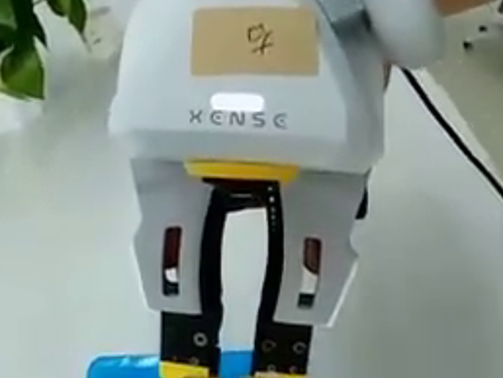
[request] Tell me how far into the scene the tan sticker sits, measured from the camera. A rough figure will do.
[reply] 3 inches
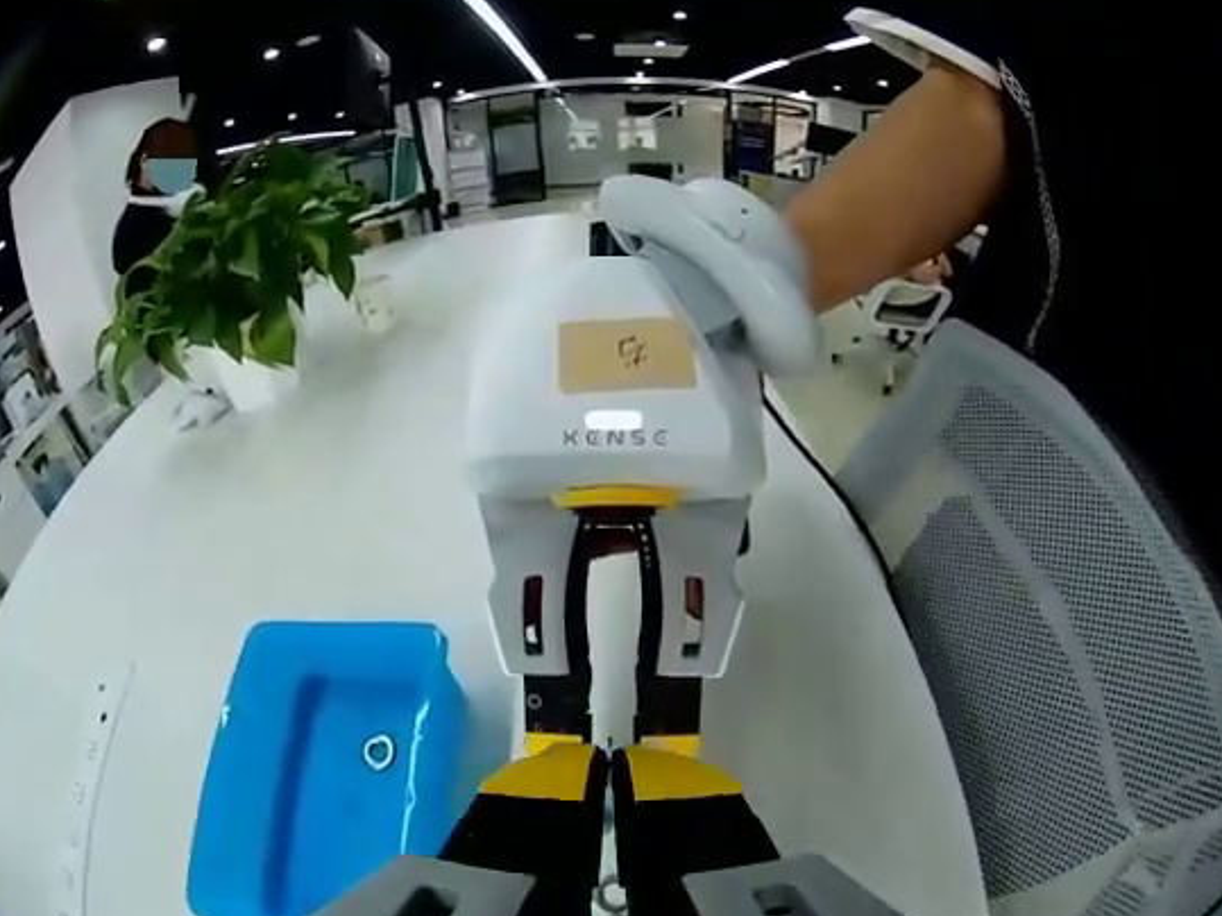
[request] Tell me how far into the scene the blue rectangular plastic container sits, measured from the camera. A rough figure will do.
[reply] 9 inches
